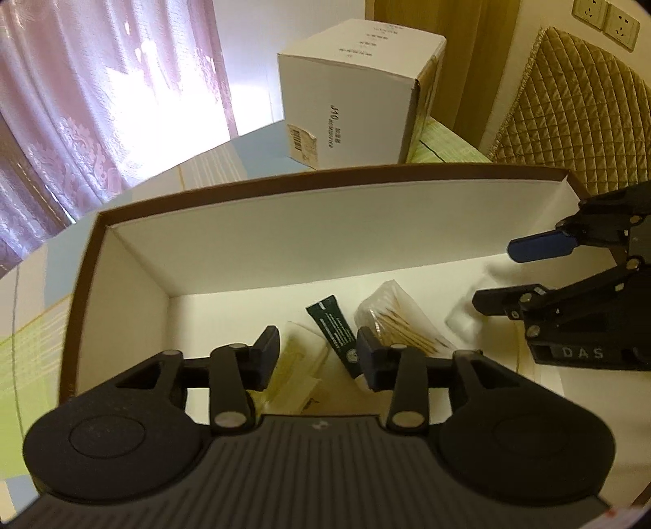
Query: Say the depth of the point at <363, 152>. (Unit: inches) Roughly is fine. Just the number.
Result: 11
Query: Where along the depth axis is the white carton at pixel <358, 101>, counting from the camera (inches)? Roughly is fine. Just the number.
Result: 9
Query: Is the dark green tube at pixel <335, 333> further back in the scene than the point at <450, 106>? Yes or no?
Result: No
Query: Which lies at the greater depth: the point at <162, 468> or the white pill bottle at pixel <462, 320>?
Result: white pill bottle at pixel <462, 320>
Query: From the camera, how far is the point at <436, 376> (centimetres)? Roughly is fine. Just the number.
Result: 9
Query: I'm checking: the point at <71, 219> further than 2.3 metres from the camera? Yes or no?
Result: No
